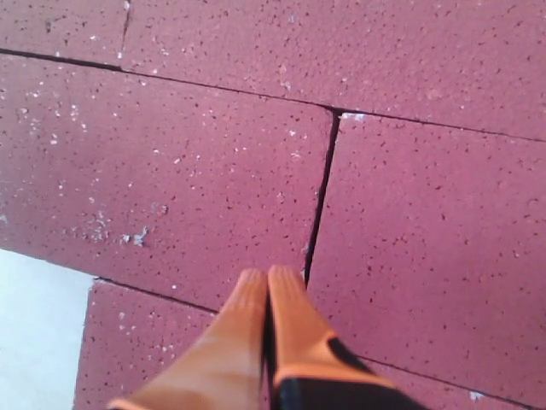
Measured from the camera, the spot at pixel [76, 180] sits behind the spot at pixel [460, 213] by 5cm.
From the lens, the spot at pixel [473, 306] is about 20cm away.
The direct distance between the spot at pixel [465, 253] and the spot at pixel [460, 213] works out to 2cm.
